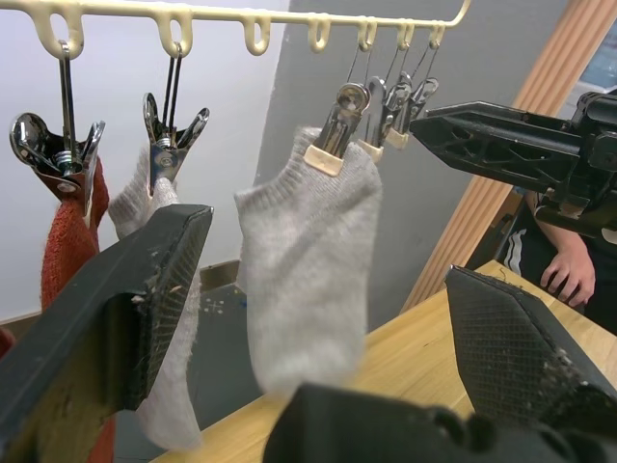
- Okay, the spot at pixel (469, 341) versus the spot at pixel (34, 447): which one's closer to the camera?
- The spot at pixel (34, 447)
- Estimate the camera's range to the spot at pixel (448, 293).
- 0.103 meters
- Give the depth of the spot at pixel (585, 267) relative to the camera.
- 0.795 meters
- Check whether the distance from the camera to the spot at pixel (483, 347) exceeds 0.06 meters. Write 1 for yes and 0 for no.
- 1
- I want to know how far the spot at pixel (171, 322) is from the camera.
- 0.073 meters
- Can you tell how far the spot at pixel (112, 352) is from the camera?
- 0.063 meters
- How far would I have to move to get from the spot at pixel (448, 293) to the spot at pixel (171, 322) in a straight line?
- 0.072 meters
